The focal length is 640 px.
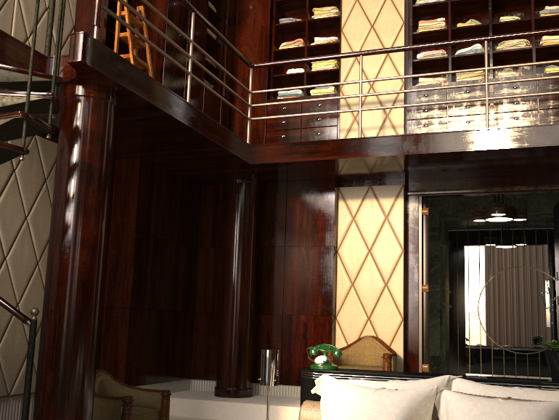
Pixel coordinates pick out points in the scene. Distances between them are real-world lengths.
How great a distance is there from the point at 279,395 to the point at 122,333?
1.51 meters

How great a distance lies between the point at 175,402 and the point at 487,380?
2.97m

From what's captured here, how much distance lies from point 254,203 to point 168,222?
774mm

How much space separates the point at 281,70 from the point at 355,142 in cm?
191

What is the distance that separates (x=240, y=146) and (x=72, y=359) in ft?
7.68

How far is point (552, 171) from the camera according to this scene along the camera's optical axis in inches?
206

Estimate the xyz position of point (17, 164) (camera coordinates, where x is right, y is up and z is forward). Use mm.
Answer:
(-1758, 304, 4377)

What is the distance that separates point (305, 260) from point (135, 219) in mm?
1538

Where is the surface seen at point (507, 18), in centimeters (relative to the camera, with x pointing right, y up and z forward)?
(204, 171, 573)

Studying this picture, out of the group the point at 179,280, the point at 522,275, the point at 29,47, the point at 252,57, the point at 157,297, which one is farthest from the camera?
the point at 522,275

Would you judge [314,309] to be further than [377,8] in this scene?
No

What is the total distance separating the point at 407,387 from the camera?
2924 millimetres

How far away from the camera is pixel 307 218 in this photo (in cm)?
581

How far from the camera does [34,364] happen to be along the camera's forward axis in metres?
4.44

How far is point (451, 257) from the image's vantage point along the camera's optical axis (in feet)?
23.8

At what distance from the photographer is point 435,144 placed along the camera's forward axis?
15.9 ft

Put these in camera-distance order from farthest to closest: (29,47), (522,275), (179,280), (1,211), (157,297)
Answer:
1. (522,275)
2. (179,280)
3. (157,297)
4. (1,211)
5. (29,47)

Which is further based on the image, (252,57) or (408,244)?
(252,57)

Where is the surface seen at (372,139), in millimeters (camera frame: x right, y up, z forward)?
(731, 554, 5034)

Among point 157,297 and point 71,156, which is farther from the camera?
point 157,297

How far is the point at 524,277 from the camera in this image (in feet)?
22.7

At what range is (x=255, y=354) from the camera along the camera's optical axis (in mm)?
5748

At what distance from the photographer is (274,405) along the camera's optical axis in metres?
4.96
